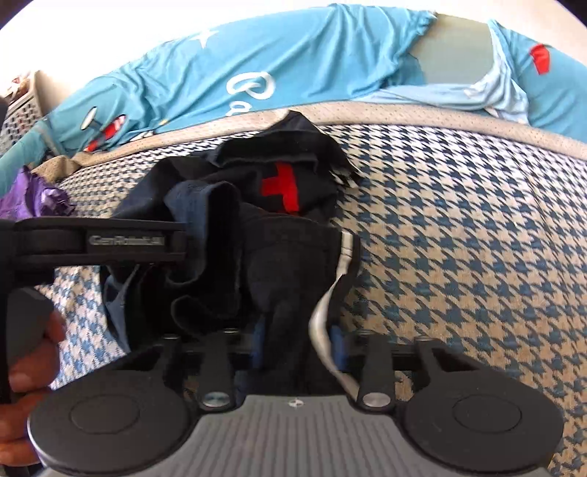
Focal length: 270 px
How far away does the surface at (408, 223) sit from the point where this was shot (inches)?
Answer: Roughly 8.8 in from the viewpoint.
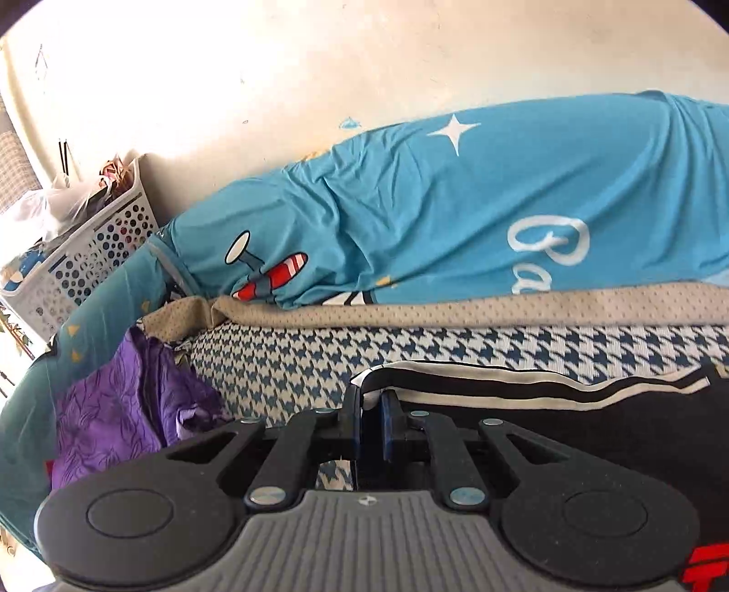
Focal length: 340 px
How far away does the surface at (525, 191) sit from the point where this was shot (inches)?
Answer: Roughly 9.9 in from the viewpoint.
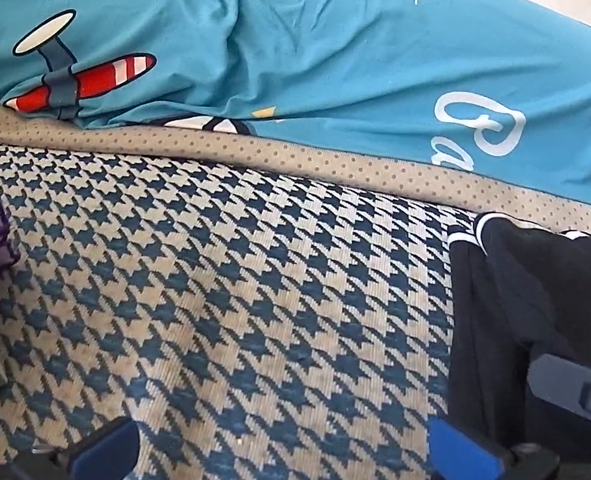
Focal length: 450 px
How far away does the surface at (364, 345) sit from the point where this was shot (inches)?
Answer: Roughly 9.0 in from the viewpoint.
